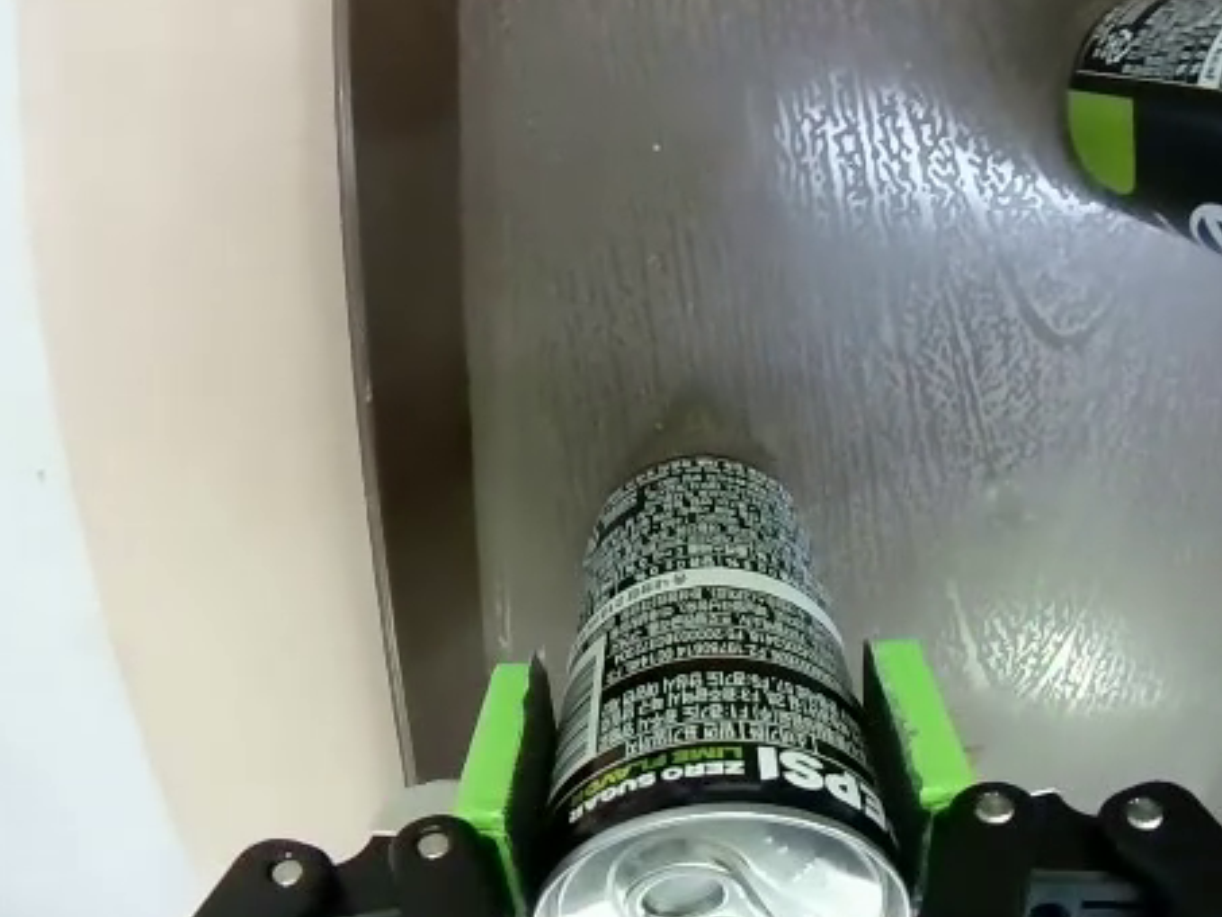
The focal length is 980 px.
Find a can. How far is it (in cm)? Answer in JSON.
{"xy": [721, 894], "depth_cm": 10.6}
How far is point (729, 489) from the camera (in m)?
0.186
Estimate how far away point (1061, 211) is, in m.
0.200
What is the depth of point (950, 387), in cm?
21.5
